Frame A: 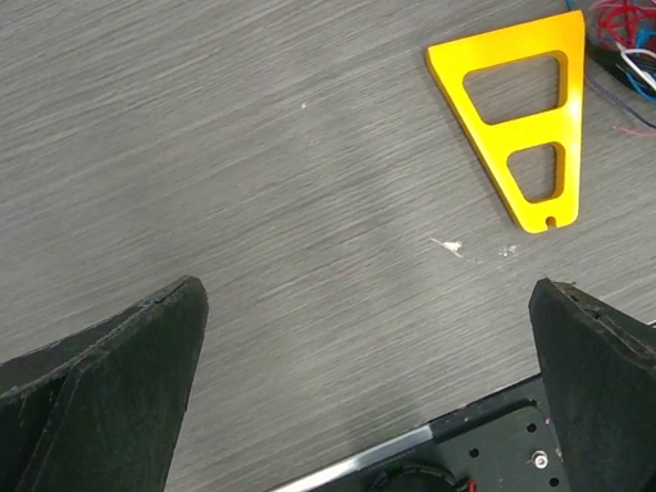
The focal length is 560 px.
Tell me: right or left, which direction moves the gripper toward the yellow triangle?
Right

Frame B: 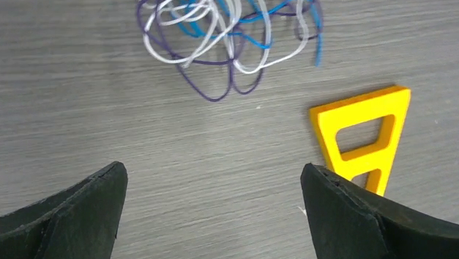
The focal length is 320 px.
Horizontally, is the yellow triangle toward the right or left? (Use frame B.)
Right

